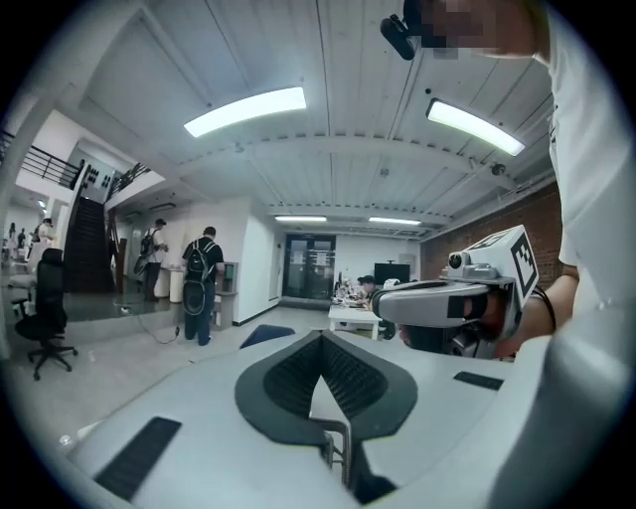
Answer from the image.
Seen from the camera, which is farther off, pixel (x=381, y=191) or pixel (x=352, y=257)? Reply in plain English.
=> Pixel (x=352, y=257).
From where the camera stands, is pixel (x=321, y=174) or the backpack at (x=198, y=261) closer? Reply in plain English.
=> The backpack at (x=198, y=261) sits closer.
What's the depth to pixel (x=375, y=246)? Report lengths in metres. Reply in plain English.
=> Close to 4.89 m.
